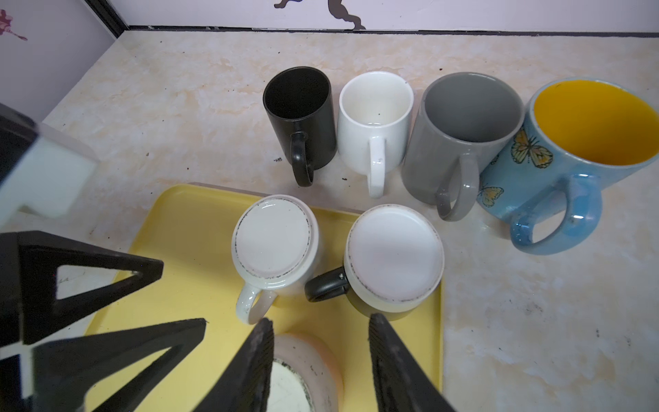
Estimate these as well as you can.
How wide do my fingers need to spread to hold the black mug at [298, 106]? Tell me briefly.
About 2.8 inches, judging by the image.

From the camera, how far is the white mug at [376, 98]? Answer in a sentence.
Its depth is about 11.6 inches.

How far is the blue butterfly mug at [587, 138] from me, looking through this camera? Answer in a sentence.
It's 8.5 inches away.

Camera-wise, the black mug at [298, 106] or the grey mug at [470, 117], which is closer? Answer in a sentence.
That's the grey mug.

